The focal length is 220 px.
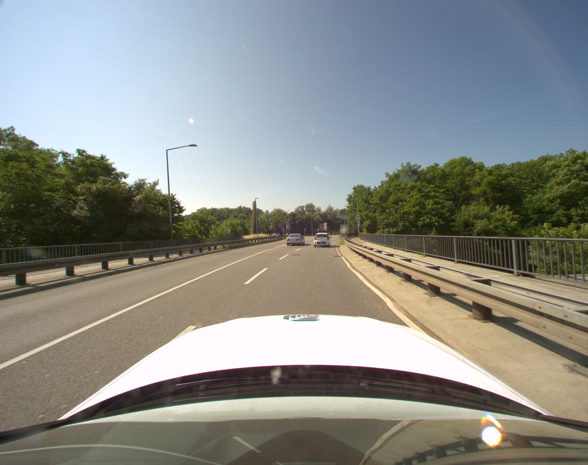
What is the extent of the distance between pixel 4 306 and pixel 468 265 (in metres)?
12.6

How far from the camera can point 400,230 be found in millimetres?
28367

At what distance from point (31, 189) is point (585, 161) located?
69945 mm

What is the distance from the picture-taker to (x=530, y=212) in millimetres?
41792

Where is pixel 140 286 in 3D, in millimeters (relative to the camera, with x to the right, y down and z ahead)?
(-4615, 1599, 6457)

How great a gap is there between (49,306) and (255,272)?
5347 mm

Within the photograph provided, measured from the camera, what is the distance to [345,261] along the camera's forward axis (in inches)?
435

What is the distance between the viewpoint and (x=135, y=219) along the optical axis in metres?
16.9

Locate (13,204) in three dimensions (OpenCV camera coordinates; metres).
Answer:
(-16.85, -1.55, 13.01)

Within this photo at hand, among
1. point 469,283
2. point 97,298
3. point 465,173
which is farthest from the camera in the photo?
point 465,173

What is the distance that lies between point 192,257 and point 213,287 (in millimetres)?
9177

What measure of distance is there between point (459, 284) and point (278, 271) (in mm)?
6040

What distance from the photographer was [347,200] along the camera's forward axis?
59.1 metres

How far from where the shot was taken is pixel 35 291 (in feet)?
19.6

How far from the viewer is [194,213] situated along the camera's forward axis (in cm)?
3150

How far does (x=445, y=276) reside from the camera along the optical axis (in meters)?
3.74

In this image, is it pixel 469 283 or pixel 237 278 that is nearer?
pixel 469 283

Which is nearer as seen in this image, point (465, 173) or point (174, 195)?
point (174, 195)

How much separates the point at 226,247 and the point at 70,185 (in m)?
12.6

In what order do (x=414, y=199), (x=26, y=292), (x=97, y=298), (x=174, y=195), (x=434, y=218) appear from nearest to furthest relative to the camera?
(x=97, y=298) → (x=26, y=292) → (x=174, y=195) → (x=434, y=218) → (x=414, y=199)

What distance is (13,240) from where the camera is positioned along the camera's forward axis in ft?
40.2

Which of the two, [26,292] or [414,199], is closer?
[26,292]

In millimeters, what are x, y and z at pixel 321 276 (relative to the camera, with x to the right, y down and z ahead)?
(813, 1540, 7588)
